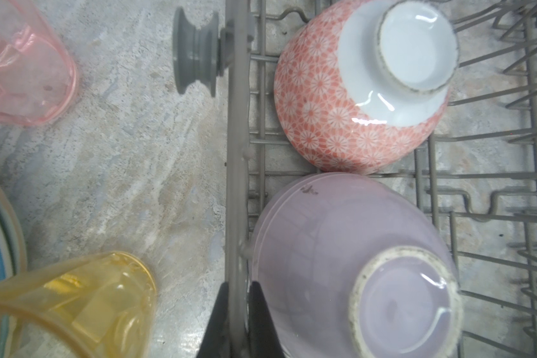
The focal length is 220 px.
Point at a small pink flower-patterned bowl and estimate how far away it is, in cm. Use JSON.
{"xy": [366, 68], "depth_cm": 11.3}
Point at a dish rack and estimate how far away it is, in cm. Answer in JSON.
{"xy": [447, 204], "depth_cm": 17.9}
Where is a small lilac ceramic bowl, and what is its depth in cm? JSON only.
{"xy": [353, 267], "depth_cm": 9.0}
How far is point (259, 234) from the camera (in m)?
0.123
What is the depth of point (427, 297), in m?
0.089
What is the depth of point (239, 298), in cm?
7.1
